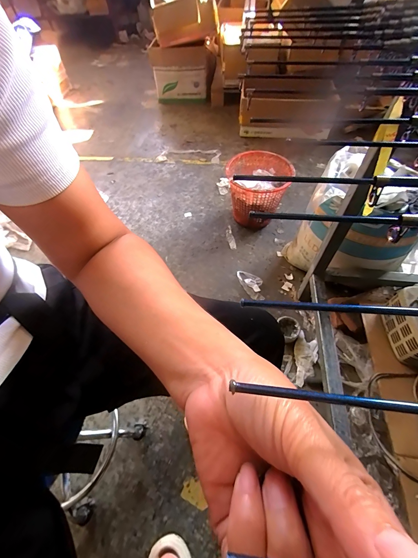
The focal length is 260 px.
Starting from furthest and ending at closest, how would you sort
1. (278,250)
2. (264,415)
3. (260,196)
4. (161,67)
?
1. (161,67)
2. (278,250)
3. (260,196)
4. (264,415)

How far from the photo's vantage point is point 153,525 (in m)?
0.687

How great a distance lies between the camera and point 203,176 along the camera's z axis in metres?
1.447

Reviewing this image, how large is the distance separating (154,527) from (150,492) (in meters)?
0.065

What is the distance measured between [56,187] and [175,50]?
6.621ft

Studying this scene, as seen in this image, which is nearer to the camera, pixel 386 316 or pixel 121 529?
pixel 121 529

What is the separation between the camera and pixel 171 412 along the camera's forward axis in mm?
822

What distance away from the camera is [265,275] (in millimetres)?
1093

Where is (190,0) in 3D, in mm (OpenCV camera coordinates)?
(-104, -1615, 1412)

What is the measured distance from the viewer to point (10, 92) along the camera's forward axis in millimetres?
158

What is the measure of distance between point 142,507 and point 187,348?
756mm

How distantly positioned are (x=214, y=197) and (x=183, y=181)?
0.212 m

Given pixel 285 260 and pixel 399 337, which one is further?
pixel 285 260

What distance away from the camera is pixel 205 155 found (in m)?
1.533

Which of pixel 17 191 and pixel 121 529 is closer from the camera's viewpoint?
pixel 17 191

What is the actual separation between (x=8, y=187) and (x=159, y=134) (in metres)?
1.745

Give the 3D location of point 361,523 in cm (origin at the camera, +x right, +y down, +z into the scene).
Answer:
(4.7, 7.4, 8.6)

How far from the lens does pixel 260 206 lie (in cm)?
107.1

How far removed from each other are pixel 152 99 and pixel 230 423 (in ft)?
7.700

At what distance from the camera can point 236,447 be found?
142 mm

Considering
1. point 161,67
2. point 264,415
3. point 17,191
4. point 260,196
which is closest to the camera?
point 264,415

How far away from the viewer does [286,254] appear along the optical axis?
1.108 m

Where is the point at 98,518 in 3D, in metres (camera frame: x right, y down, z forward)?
(-0.268, 0.577, 0.680)
